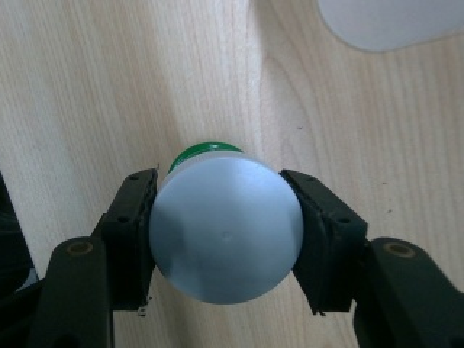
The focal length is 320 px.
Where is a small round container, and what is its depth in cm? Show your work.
Position in the image: (226, 226)
Opposite edges: (159, 194), (293, 262)
Apparent size = sqrt((293 - 159)^2 + (262 - 194)^2) = 150 px
Physical size: about 3.9 cm
Depth = focal length * physical size / apparent size = 320 * 3.9 / 150 = 8.3 cm
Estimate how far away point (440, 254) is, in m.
0.15
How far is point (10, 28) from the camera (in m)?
0.14
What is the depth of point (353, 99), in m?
0.14
